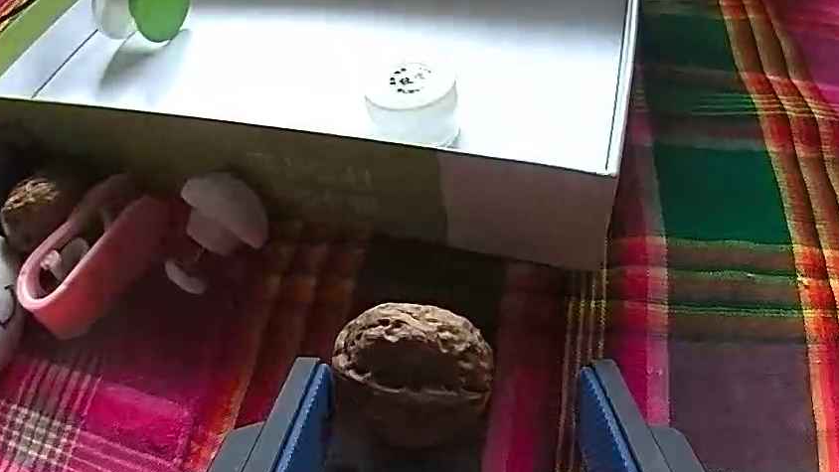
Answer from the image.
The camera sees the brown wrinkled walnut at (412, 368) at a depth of 0.111 m.
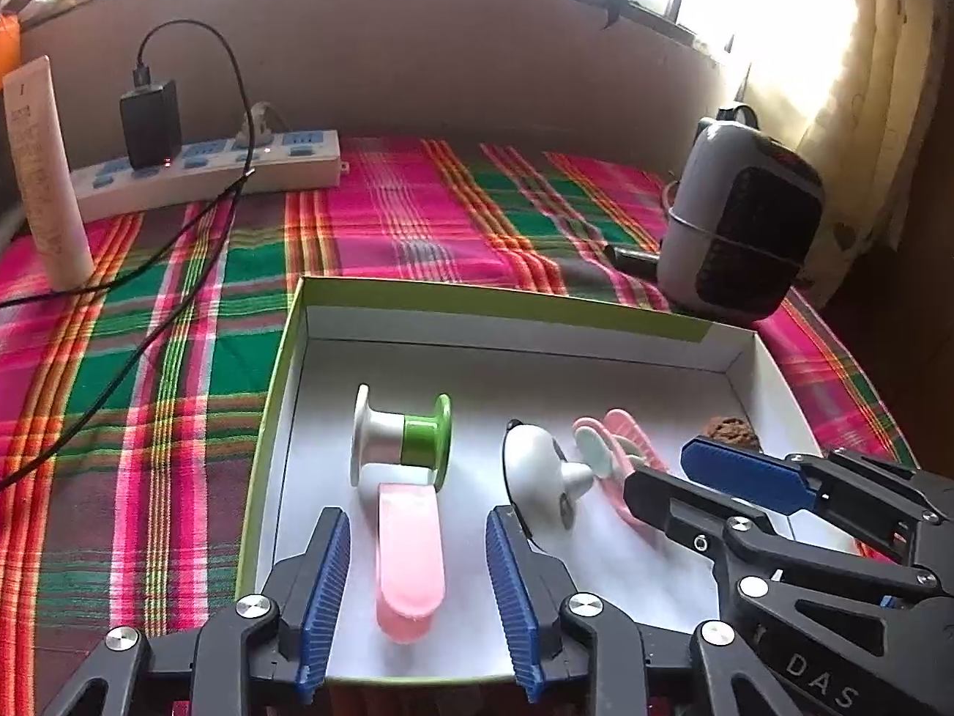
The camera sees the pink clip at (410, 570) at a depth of 0.117 m.
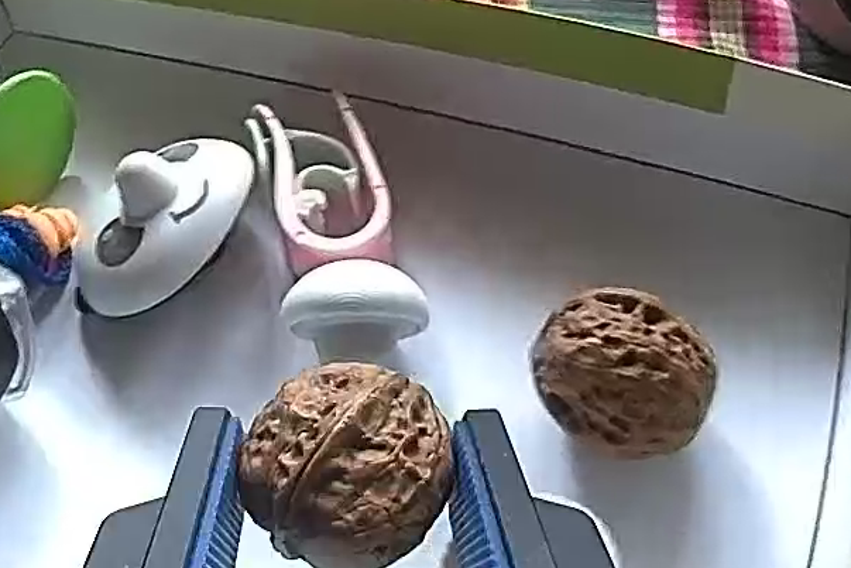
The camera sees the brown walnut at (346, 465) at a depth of 0.106 m.
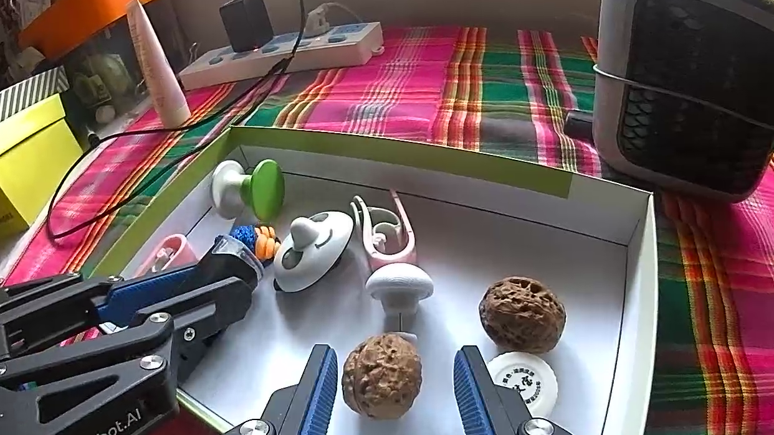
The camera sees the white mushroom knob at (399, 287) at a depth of 0.142 m.
